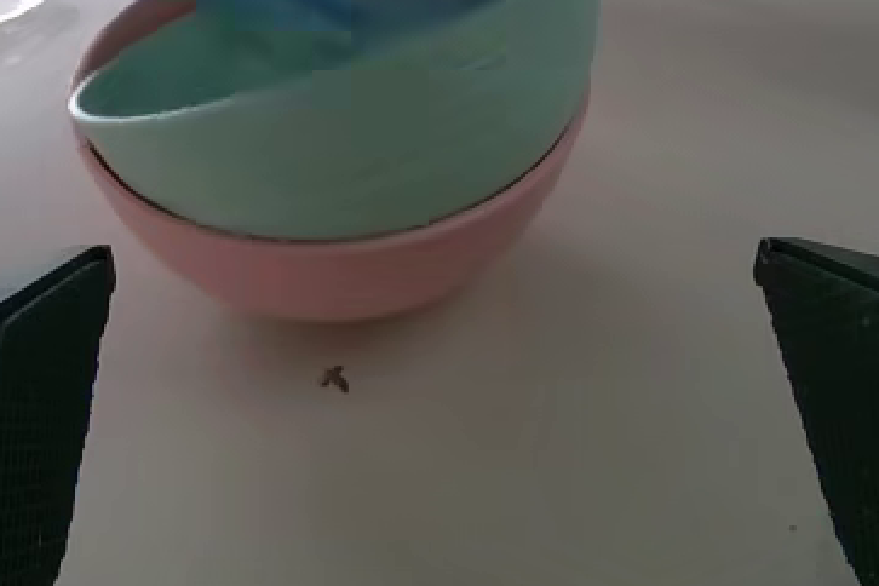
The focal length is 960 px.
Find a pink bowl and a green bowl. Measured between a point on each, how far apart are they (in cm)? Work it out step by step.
Pink bowl: at (391, 272), depth ≈ 19.7 cm
Green bowl: at (267, 136), depth ≈ 17.6 cm
Offset in the image plane ≈ 3.5 cm
Depth offset = 19.7 - 17.6 = 2.1 cm
Total distance = √(offset in the image plane² + depth offset²) = √(3.5² + 2.1²) = 4.1 cm
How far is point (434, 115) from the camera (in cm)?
17.8
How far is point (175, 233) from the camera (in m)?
0.198
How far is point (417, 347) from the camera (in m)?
0.236
